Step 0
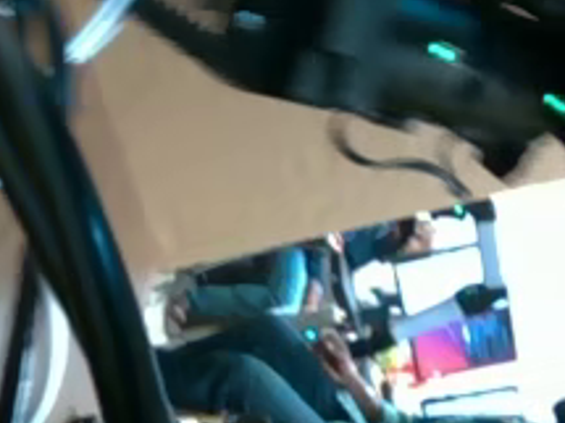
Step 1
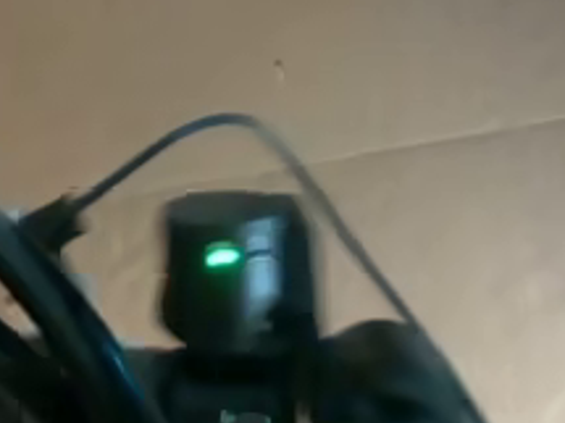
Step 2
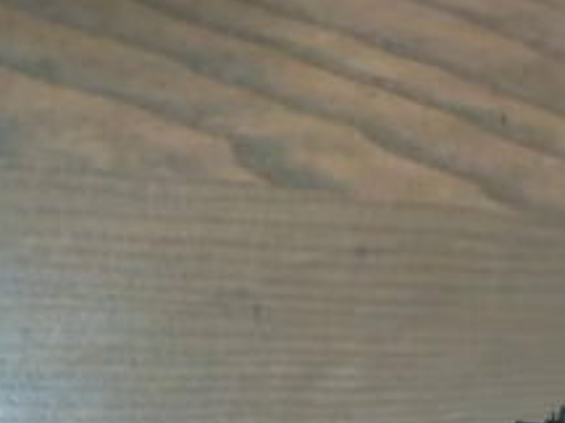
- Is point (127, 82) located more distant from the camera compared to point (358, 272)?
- No.
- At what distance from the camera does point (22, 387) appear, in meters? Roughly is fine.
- About 0.2 meters.
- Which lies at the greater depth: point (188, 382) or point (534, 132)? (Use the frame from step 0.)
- Point (188, 382).
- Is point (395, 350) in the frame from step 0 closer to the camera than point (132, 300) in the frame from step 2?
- No.
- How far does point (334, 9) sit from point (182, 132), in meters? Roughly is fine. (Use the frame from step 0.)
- About 0.7 meters.
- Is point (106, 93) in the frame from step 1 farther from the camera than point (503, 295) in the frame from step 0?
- No.
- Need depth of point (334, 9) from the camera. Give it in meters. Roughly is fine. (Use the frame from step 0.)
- About 0.3 meters.
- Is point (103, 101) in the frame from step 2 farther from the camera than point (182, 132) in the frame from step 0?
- No.
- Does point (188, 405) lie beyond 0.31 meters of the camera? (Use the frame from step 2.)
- No.
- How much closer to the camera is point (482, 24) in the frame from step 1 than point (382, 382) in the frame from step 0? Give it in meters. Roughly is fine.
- 1.7 meters.
